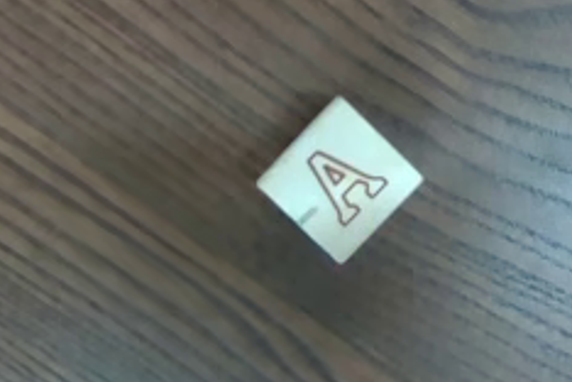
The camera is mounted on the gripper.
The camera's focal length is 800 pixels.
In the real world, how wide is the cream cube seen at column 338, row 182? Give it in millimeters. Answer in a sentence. The width of the cream cube seen at column 338, row 182 is 30 millimeters.
